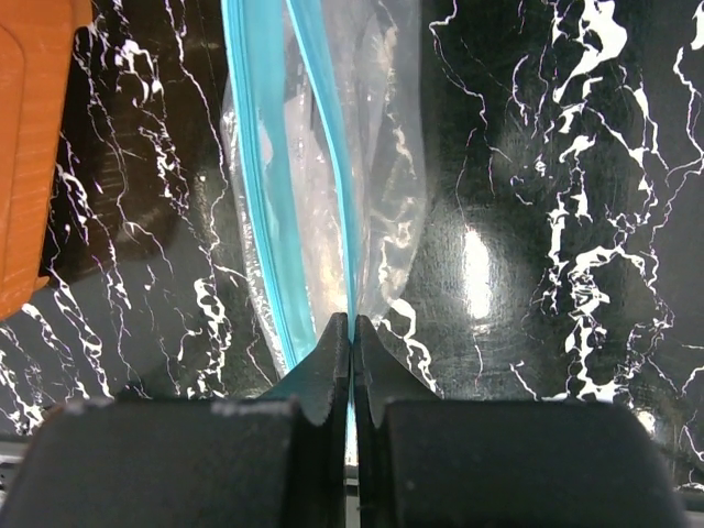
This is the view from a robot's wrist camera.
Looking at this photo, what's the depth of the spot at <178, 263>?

377 mm

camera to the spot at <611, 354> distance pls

318 mm

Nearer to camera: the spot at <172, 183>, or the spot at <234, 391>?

the spot at <172, 183>

